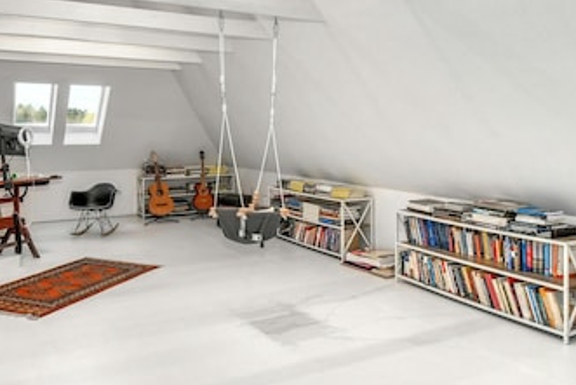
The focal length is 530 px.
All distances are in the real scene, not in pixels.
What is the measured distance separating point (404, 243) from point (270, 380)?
2643 mm

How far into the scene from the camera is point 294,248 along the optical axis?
23.4ft

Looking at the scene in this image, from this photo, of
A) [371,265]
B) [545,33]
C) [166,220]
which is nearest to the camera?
[545,33]

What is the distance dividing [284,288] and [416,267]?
1.33m

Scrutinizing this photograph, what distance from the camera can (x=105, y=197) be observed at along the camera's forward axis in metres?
7.50

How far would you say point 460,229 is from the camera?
508 cm

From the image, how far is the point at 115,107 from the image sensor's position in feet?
26.9

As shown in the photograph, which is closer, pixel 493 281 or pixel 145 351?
pixel 145 351

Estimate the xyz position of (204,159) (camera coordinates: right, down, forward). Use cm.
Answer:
(-154, -62, 961)

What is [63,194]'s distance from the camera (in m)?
8.43

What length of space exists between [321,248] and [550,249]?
116 inches

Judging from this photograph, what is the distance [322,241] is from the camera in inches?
268

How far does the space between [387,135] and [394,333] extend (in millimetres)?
1941

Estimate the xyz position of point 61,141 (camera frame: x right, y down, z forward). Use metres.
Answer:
(-3.61, -0.81, 8.17)

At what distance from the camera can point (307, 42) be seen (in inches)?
194

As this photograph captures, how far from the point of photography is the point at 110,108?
818cm

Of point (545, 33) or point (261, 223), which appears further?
point (261, 223)

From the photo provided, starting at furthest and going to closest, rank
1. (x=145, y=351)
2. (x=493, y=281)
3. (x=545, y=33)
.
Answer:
(x=493, y=281)
(x=145, y=351)
(x=545, y=33)

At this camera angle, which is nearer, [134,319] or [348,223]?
[134,319]

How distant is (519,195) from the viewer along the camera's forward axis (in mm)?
4882

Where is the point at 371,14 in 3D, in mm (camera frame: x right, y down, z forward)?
(627, -1358, 4008)

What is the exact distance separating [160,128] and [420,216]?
16.4ft

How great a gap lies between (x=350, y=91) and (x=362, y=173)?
1.56 metres
